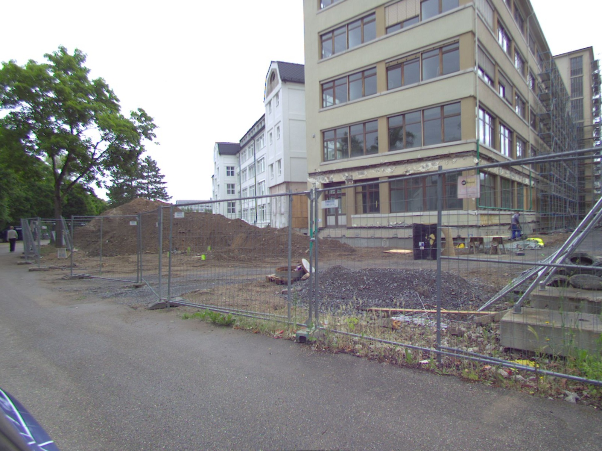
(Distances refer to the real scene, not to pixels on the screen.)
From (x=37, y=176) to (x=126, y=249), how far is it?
8.87 meters

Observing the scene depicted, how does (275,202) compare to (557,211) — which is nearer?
(557,211)

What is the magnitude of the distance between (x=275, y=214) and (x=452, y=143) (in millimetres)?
26883

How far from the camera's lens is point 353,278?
25.5 feet

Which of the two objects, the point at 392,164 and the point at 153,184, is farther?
the point at 153,184

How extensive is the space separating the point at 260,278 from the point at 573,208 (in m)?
8.94

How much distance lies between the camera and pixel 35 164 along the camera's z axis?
20.5m

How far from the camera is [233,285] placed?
9257 millimetres

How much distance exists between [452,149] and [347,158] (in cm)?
803

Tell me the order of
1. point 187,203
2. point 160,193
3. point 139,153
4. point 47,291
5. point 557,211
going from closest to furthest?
point 557,211 → point 187,203 → point 47,291 → point 139,153 → point 160,193

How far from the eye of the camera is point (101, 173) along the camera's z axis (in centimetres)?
2479

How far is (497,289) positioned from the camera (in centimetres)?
777

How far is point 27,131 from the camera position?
77.4 feet

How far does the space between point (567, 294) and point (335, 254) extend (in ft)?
44.4

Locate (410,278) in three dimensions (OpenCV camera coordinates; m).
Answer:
(2.18, 1.03, 7.39)

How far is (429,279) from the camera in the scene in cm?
719

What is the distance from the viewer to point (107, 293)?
9.57 m

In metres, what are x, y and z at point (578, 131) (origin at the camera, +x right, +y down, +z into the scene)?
(46.34, -15.25, 61.22)

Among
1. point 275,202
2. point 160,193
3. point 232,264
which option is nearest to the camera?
point 232,264

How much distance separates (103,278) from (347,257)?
9713mm

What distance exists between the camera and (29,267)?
638 inches

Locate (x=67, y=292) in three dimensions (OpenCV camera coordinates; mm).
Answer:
(-5882, 1651, 9675)

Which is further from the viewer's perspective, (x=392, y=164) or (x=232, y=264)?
(x=392, y=164)
